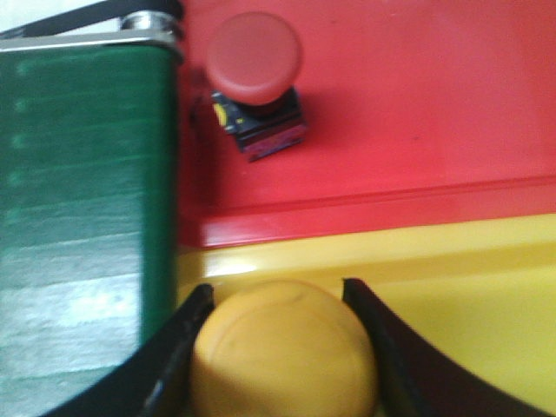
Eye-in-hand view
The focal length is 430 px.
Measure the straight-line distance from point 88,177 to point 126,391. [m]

0.114 m

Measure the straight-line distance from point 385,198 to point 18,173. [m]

0.156 m

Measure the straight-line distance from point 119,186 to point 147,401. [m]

0.112 m

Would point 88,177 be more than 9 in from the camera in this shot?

nope

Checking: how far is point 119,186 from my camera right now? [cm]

16.3 cm

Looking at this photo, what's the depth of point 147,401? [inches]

2.6 in

